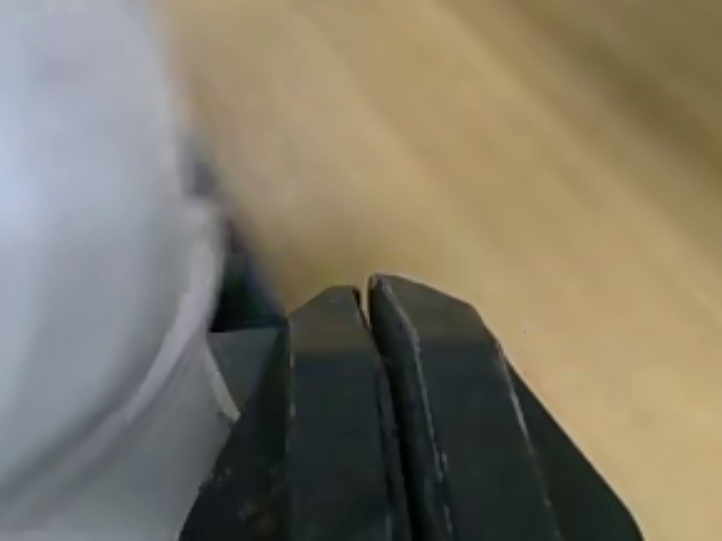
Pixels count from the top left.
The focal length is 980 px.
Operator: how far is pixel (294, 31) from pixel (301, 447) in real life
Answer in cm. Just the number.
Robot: 33.6
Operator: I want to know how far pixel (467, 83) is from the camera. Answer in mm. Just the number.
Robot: 332
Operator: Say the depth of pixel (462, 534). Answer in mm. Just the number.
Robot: 63
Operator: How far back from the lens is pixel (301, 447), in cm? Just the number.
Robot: 6.8
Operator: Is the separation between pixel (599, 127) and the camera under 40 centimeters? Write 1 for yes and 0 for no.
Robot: 1
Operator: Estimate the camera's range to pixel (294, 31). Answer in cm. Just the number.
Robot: 38.5
